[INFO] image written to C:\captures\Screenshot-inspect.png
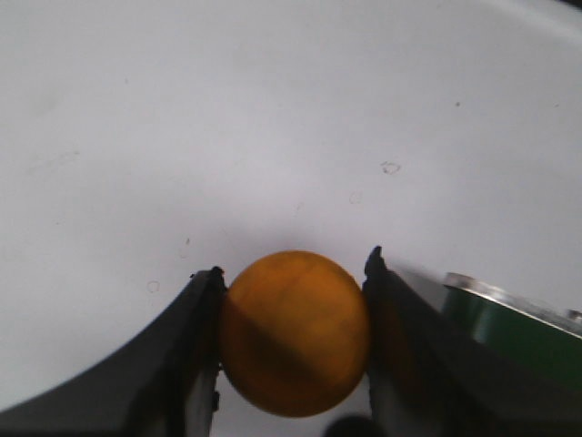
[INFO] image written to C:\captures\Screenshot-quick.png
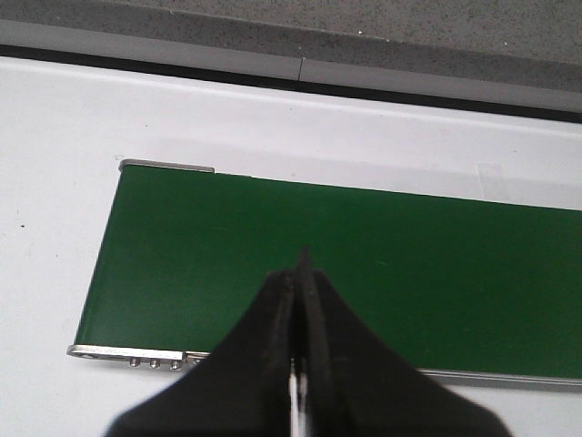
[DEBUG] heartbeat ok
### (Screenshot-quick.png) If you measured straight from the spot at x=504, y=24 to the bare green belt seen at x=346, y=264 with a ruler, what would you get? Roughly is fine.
Around 33 cm

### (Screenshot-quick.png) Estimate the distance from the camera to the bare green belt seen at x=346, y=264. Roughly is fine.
Around 36 cm

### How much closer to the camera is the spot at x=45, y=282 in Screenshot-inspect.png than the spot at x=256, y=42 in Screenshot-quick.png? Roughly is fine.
26 cm

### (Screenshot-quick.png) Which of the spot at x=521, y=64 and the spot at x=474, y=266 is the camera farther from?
The spot at x=521, y=64

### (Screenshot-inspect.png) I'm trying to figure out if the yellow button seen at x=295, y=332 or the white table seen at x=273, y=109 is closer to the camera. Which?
The yellow button

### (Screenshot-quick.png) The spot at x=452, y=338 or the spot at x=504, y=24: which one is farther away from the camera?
The spot at x=504, y=24

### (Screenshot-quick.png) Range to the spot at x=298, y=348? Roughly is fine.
Around 11 cm

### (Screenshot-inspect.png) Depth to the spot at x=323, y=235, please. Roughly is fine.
Around 22 cm

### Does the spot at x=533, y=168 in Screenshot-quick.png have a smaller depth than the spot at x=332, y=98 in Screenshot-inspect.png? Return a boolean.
False

